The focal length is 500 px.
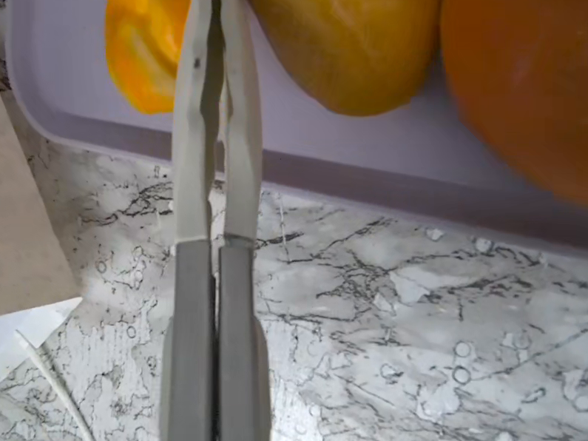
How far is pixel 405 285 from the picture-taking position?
171mm

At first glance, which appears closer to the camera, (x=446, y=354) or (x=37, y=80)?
(x=446, y=354)

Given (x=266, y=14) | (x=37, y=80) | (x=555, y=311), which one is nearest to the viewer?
(x=266, y=14)

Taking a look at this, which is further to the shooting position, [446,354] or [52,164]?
[52,164]

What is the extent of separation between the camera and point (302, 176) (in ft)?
0.578

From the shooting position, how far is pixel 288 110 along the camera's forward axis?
0.177m

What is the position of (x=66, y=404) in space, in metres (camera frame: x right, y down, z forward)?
(-0.115, 0.086, 0.228)

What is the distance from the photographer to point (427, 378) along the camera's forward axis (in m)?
0.170

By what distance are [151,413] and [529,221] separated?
0.164 m

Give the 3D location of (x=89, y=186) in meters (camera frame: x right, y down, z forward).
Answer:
(-0.092, -0.014, 0.213)

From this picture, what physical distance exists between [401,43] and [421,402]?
0.352 feet

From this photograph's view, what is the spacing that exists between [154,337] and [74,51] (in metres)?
0.117

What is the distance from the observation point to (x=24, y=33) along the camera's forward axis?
0.210 meters

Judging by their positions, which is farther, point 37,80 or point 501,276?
point 37,80

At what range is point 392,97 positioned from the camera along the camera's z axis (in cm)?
13.9

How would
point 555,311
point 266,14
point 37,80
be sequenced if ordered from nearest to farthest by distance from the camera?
point 266,14
point 555,311
point 37,80

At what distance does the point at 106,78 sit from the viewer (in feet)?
0.661

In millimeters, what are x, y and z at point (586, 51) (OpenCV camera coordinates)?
(51, -27, 102)

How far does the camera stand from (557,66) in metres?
0.106

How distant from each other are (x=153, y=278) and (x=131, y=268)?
12 millimetres

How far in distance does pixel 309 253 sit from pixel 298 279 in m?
0.010

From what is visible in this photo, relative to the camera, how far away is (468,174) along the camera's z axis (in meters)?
0.160

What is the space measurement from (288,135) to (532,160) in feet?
0.268
